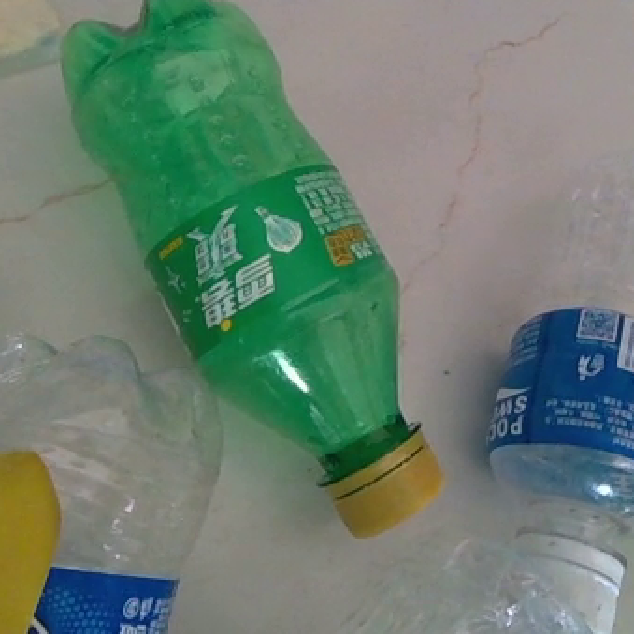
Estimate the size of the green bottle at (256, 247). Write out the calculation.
Real span ≈ 14.9 cm
Endpoints: (134, 26), (405, 518)
Span in the image = √((405 − 134)² + (518 − 26)²) = 562 px
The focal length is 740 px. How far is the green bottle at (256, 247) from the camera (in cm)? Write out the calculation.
Depth = focal length × real span ÷ span in the image = 740 × 14.9 ÷ 562 = 19.6 cm
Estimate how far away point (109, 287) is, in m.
0.22
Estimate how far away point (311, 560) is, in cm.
21.3
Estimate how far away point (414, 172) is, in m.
0.29
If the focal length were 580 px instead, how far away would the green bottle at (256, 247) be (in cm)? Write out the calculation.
Depth = focal length × real span ÷ span in the image = 580 × 14.9 ÷ 562 = 15.4 cm
